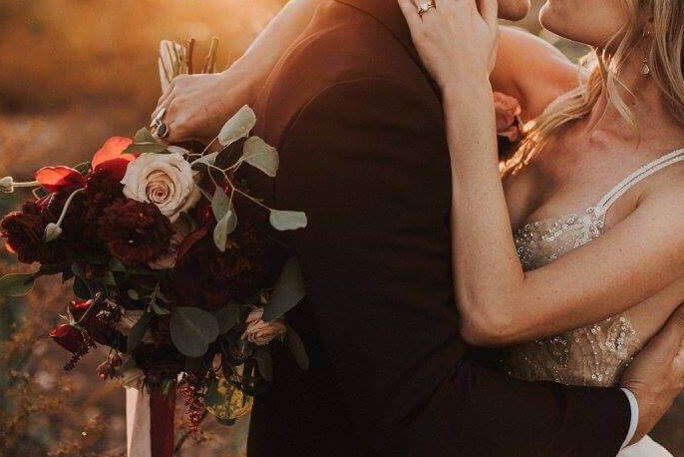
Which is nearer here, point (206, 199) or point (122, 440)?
point (206, 199)

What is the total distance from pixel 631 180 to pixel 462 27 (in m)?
0.65

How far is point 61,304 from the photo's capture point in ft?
14.4

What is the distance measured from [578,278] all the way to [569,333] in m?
0.25

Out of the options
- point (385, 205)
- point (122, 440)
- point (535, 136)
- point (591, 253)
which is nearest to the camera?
point (385, 205)

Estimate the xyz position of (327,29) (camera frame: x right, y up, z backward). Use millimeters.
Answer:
(-30, 429, -2136)

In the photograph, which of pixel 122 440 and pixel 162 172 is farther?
pixel 122 440

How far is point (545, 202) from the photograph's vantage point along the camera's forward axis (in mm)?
2641

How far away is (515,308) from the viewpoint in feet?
6.87

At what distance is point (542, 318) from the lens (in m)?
2.17

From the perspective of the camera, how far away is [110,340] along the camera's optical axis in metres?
2.12

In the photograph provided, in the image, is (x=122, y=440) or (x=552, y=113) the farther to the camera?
(x=122, y=440)

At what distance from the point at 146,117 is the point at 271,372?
12.8 metres

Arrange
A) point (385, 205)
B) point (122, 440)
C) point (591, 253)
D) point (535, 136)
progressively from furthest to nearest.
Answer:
point (122, 440)
point (535, 136)
point (591, 253)
point (385, 205)

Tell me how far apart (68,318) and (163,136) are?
550 mm

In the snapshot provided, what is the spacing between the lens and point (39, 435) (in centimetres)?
532

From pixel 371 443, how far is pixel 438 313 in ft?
0.96

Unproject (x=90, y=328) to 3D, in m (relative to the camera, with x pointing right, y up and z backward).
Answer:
(-0.52, -0.21, -2.09)

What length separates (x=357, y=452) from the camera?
2139mm

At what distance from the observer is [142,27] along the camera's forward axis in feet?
77.4

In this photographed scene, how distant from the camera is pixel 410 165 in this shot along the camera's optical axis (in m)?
1.96

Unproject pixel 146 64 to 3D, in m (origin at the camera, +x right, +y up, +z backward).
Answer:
(-3.78, 3.19, -19.49)

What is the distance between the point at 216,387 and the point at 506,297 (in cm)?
64
